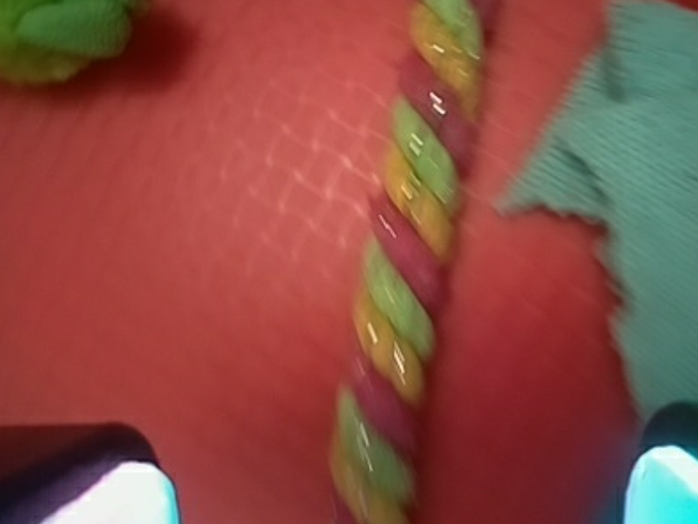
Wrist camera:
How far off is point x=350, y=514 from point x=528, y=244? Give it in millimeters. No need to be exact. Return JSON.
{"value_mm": 70}
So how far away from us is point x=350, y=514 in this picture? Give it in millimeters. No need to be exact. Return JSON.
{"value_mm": 121}
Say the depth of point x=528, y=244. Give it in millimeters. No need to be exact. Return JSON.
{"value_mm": 130}
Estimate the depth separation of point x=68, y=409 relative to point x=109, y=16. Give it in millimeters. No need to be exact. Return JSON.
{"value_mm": 27}
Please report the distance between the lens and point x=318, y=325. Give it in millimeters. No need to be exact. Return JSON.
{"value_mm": 138}
